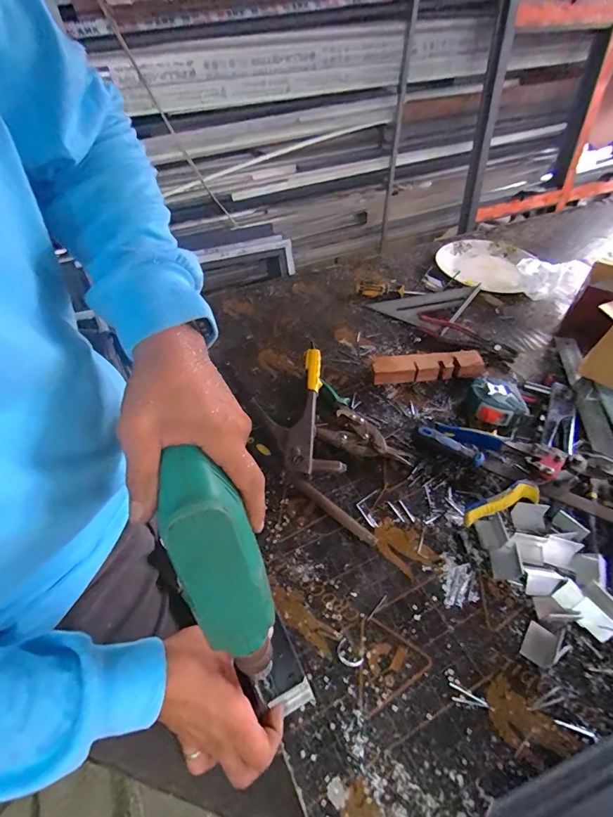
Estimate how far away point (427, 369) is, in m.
0.69
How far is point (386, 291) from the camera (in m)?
0.88
